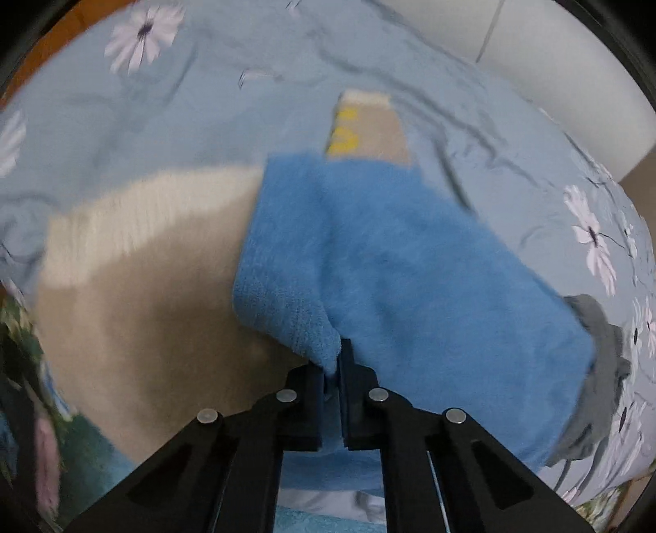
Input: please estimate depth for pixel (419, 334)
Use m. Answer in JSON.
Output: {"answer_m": 0.129}
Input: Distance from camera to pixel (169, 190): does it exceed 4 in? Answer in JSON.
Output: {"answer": true}
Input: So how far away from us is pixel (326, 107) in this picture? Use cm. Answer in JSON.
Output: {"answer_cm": 32.5}
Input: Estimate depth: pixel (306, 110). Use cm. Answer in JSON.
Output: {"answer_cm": 32.2}
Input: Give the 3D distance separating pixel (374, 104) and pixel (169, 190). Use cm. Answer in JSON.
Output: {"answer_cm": 34.7}
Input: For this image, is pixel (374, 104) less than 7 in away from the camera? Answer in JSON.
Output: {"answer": false}
